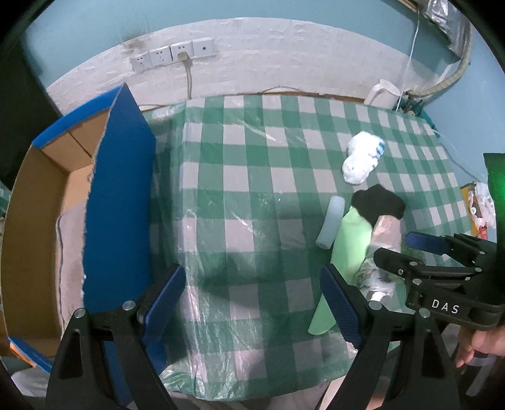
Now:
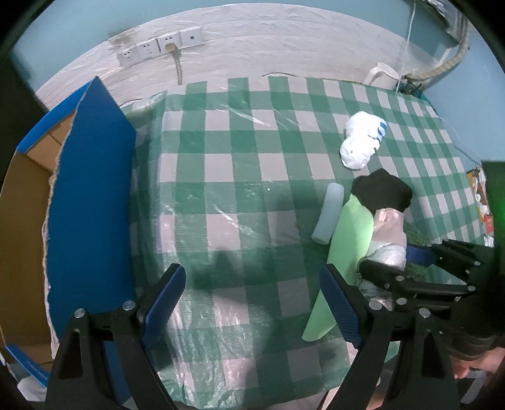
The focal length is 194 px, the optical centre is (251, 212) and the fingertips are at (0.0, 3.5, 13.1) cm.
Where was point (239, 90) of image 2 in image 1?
[253, 107]
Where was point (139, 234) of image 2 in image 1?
[161, 235]
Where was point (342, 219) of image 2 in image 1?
[342, 228]
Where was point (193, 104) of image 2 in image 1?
[212, 118]
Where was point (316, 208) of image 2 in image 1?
[320, 217]
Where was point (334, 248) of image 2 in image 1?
[335, 253]
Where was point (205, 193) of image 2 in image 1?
[224, 200]
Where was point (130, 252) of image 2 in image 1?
[150, 250]
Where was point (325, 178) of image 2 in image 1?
[328, 191]
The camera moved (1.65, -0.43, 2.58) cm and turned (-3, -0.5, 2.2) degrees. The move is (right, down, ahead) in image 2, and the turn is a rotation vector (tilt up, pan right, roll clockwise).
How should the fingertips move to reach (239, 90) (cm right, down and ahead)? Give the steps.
Same point in image 1: (253, 107)
Lens distortion: too large to triangulate
Estimated depth ≈ 23.1 cm
Right of the camera ≈ -1.7 cm
Down from the camera ≈ -17.1 cm
From the fingertips = (right, down, depth) − fingertips = (-1.7, -17.1, 23.1) − (0.0, 3.5, 13.1) = (-1.7, -20.6, 10.0) cm
Between the fingers? no
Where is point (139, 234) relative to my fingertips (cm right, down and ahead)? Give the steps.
Same point in image 1: (161, 235)
Lens distortion: too large to triangulate
Estimated depth ≈ 17.7 cm
Right of the camera ≈ -11.6 cm
Down from the camera ≈ 2.3 cm
From the fingertips = (right, down, depth) − fingertips = (-11.6, 2.3, 17.7) − (0.0, 3.5, 13.1) = (-11.6, -1.2, 4.6) cm
Between the fingers? no
